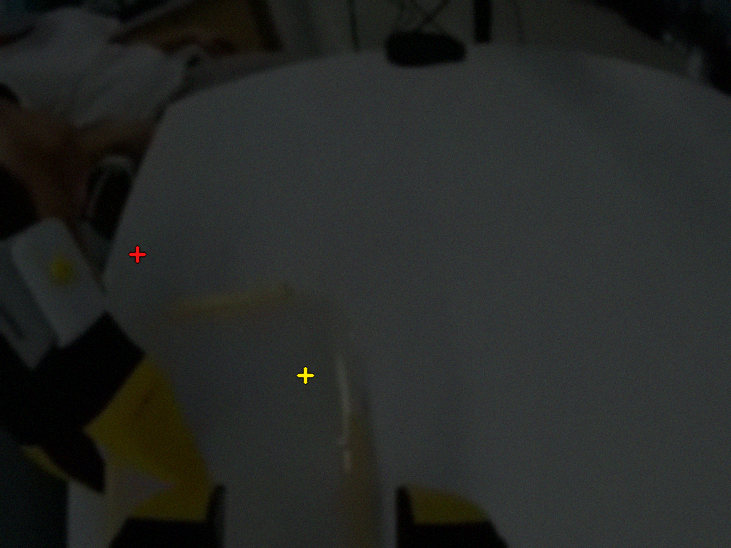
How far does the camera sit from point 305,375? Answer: 20.2 centimetres
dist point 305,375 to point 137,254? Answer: 19.4 centimetres
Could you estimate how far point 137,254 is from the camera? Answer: 27.7 centimetres
